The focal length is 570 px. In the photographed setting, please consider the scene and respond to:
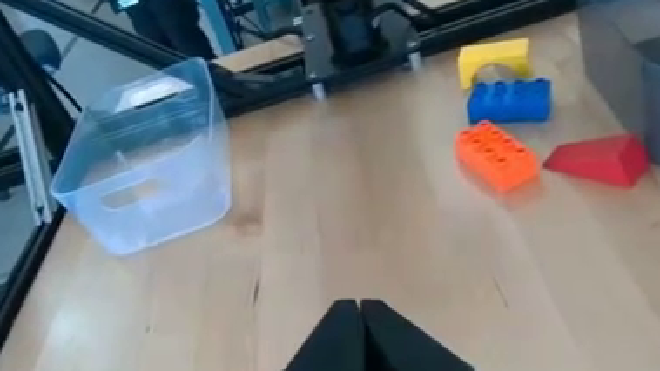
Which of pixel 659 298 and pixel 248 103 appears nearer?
pixel 659 298

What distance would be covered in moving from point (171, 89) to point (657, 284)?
1.585 ft

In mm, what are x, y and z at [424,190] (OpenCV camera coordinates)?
(74, 5, 450)

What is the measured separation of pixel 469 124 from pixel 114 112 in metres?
0.372

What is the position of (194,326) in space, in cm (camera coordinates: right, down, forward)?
(-10.0, 10.4, 40.3)

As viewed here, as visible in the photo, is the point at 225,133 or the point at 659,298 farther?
the point at 225,133

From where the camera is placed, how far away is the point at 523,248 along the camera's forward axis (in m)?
0.373

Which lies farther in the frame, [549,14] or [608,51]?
[549,14]

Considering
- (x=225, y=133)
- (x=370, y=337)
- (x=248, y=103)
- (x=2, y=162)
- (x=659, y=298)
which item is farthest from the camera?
(x=2, y=162)

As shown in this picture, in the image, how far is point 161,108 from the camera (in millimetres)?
612

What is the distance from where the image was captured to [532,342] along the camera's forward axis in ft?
1.035

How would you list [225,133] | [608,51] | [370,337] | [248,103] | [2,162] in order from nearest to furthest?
[370,337]
[608,51]
[225,133]
[248,103]
[2,162]

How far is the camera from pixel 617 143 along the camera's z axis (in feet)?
1.317

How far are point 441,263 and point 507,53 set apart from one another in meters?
0.240

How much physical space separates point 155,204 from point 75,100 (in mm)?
311

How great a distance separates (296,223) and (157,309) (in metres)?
0.130

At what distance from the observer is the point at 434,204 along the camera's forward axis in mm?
433

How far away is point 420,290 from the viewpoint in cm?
36.9

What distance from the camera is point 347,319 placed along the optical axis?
9.4 cm

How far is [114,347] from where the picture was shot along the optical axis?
0.409 m

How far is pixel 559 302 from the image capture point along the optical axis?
0.331 metres

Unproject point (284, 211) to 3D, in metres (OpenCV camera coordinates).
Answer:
(-0.039, 0.023, 0.481)

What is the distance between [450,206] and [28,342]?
357 millimetres
